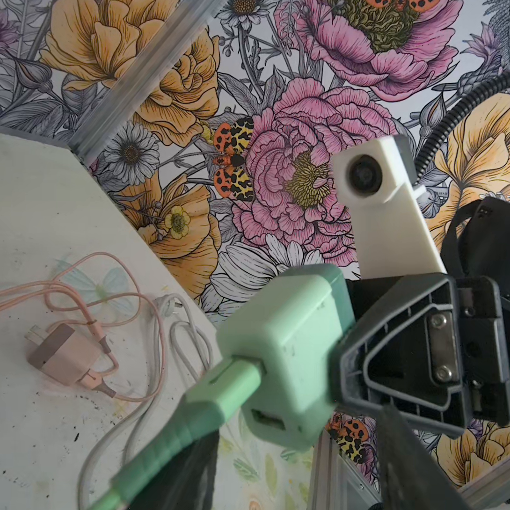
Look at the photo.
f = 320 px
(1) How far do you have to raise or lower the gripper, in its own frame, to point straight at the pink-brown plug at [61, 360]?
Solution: Down by 13.2cm
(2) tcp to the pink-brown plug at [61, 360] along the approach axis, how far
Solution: About 15.6cm
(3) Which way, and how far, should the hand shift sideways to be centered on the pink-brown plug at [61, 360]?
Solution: Left by 22.3cm
